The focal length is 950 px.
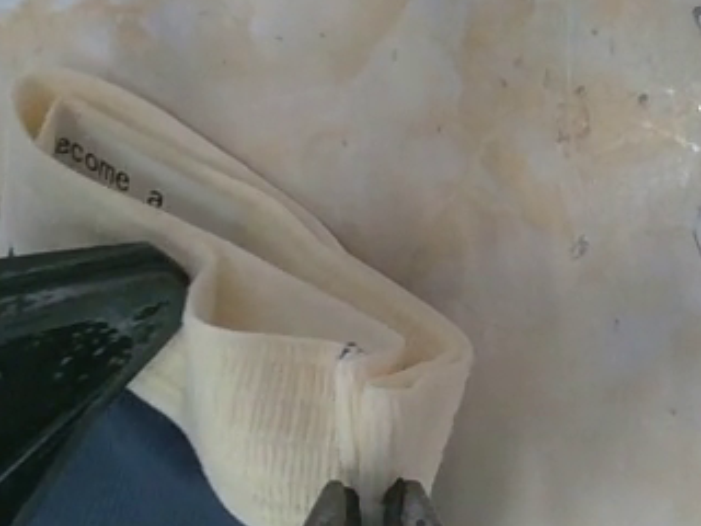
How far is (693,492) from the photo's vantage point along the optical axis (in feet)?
0.55

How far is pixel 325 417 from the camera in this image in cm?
14.7

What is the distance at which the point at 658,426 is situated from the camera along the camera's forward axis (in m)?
0.17

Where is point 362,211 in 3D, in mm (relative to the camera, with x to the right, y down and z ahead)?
(3, -10, 190)

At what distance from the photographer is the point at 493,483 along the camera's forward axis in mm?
188

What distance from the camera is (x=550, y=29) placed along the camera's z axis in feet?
0.54

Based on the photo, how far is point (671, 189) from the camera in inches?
6.32

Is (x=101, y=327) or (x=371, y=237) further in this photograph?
(x=371, y=237)

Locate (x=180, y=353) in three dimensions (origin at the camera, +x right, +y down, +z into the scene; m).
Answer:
(-0.030, 0.017, 0.173)

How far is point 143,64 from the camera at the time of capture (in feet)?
0.68

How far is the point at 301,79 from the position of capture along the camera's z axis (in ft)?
0.63

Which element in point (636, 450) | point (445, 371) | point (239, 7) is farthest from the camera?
point (239, 7)

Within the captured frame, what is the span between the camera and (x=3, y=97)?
0.23 metres

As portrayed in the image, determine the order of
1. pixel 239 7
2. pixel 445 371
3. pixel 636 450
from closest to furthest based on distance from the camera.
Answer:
pixel 445 371 < pixel 636 450 < pixel 239 7

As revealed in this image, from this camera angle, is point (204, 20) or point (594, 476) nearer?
point (594, 476)

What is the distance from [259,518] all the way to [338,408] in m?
0.03

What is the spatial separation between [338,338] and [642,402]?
2.26 inches

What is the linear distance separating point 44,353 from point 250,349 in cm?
3.6

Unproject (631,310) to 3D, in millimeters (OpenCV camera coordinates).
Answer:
(51, 9, 168)

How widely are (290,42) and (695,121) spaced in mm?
79

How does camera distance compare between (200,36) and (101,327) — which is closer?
(101,327)

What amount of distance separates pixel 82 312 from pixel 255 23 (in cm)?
6.9
